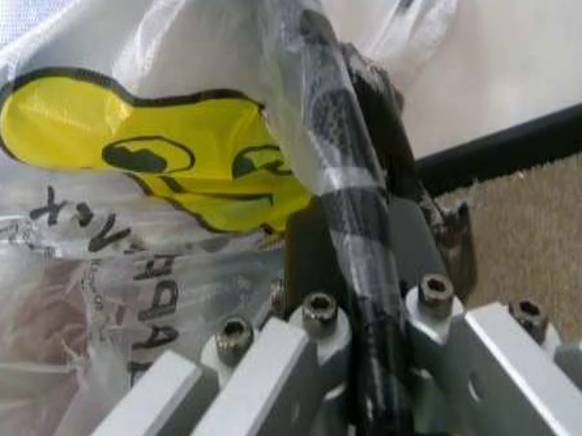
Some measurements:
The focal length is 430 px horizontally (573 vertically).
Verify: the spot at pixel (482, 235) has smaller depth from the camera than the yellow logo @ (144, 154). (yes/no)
No.
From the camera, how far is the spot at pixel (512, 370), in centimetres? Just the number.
6.8
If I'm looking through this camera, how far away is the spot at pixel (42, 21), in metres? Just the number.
0.099
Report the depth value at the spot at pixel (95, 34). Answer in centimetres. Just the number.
9.6
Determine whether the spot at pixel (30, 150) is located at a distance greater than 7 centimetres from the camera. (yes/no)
Yes.
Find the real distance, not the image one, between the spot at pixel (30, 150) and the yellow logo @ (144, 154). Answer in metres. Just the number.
0.031
